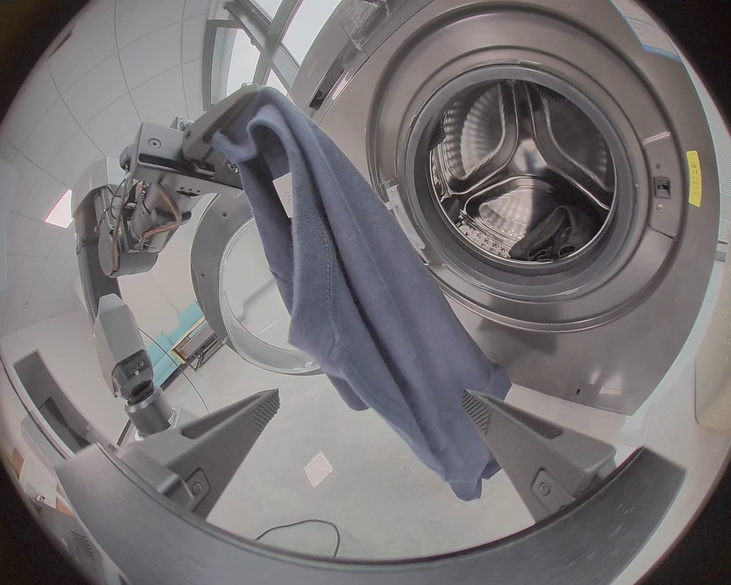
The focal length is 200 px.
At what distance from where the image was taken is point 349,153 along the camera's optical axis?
1.074ft

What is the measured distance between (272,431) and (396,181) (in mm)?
959

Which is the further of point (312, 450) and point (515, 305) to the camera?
point (312, 450)

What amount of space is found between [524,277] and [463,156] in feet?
1.23

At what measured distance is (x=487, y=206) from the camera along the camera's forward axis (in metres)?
0.48

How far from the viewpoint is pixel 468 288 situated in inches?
13.88

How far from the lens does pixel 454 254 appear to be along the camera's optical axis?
1.094 ft

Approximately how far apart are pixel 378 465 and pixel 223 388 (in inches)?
56.82

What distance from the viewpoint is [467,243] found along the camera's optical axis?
14.08 inches

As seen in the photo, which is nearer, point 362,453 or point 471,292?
point 471,292

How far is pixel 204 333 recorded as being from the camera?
7.030ft

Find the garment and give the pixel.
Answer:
[358, 290]

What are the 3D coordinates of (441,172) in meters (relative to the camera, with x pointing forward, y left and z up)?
(0.516, -0.224, 0.359)

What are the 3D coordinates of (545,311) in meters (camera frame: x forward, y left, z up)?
(0.248, -0.287, -0.031)

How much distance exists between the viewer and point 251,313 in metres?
0.34

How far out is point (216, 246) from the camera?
30.4 cm

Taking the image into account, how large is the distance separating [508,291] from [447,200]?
367mm
